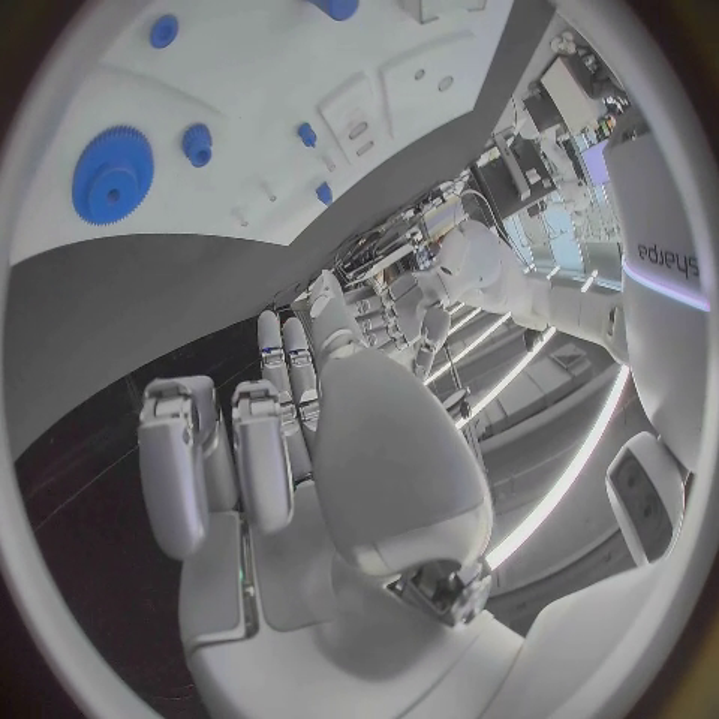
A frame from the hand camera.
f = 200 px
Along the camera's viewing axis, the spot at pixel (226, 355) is 796 millimeters out.
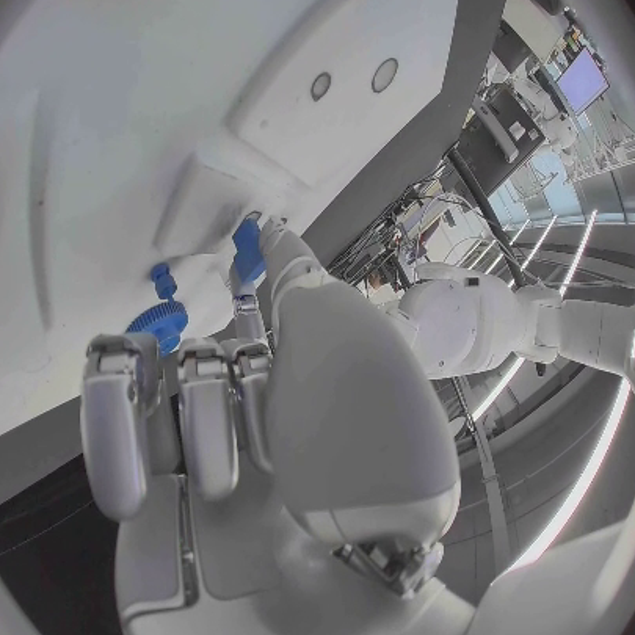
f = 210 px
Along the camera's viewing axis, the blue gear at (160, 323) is 139 millimeters out.
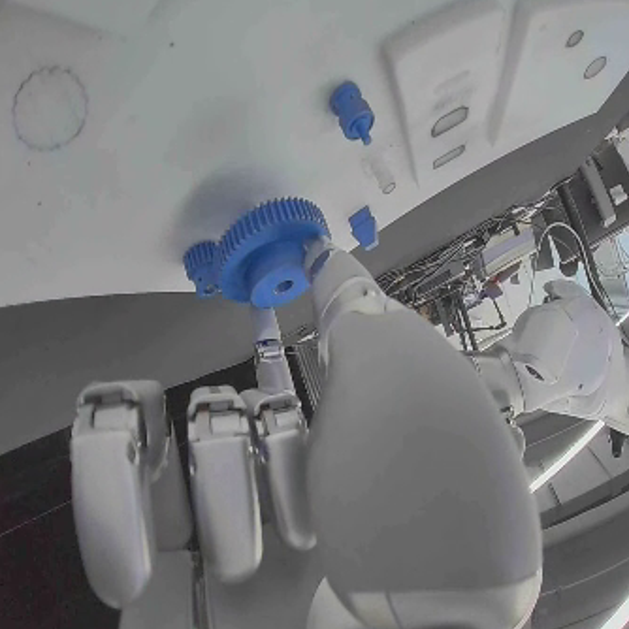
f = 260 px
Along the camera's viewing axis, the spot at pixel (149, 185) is 87 millimeters out.
